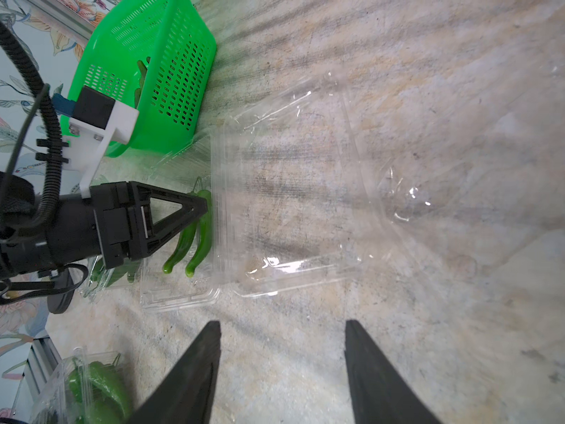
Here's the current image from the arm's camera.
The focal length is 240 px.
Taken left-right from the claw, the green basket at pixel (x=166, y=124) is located 0.159 meters to the left.
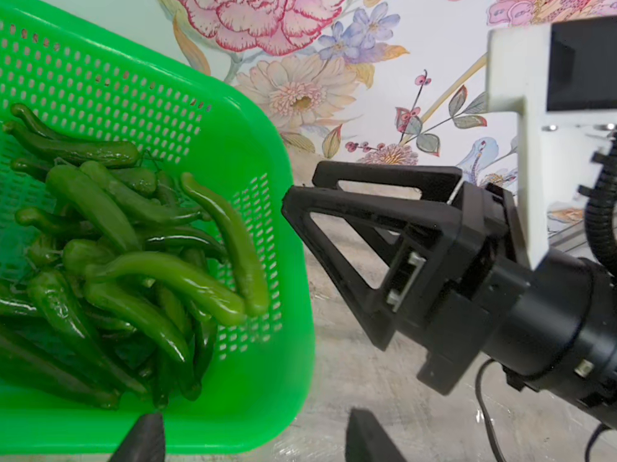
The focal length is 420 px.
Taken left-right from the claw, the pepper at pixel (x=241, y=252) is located 0.012 meters to the left.
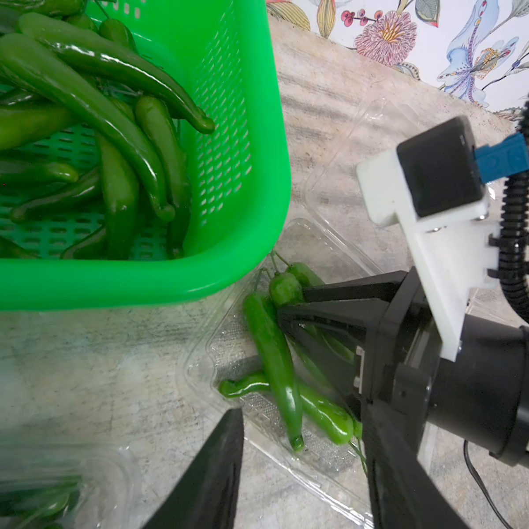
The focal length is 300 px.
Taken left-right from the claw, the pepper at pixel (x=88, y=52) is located 0.114 meters to the left.
